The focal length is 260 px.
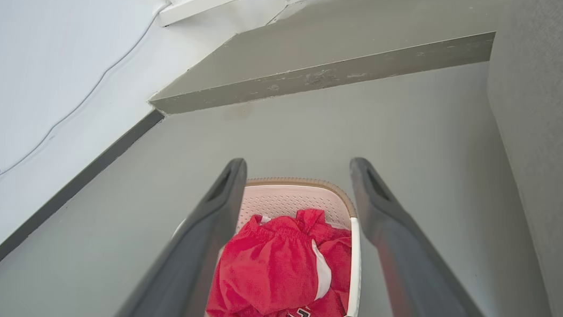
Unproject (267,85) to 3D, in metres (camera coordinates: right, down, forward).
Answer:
(-0.035, -0.198, 0.703)

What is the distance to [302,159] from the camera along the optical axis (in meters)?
0.587

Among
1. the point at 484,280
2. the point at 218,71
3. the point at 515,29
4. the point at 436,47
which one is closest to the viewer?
the point at 515,29

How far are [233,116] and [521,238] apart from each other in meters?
0.674

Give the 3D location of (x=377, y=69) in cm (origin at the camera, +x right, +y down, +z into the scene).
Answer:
(22.4, -20.6, 58.2)

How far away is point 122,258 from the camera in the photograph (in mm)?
675

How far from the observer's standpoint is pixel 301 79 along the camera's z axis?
2.156ft

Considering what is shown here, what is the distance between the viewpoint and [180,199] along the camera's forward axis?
69.0cm

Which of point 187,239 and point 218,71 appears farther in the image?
point 218,71

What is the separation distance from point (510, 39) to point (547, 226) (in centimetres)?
21.0

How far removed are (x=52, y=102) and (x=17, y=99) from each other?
0.247ft

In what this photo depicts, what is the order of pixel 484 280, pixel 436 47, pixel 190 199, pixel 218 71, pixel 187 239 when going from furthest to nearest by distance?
pixel 218 71 → pixel 190 199 → pixel 436 47 → pixel 484 280 → pixel 187 239

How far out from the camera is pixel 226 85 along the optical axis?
73.8 cm

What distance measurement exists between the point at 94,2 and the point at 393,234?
86.8 centimetres

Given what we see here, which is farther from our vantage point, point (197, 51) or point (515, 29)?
point (197, 51)

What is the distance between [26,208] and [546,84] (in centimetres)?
130.9

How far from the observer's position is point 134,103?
0.854 m

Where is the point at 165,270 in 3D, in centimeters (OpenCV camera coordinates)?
(-2.7, 2.6, 6.4)

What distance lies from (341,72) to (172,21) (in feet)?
1.662

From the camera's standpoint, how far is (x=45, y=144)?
0.792 meters

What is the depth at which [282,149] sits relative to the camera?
62.7 cm

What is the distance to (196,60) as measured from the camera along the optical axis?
865 millimetres

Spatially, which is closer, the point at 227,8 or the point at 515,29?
the point at 515,29
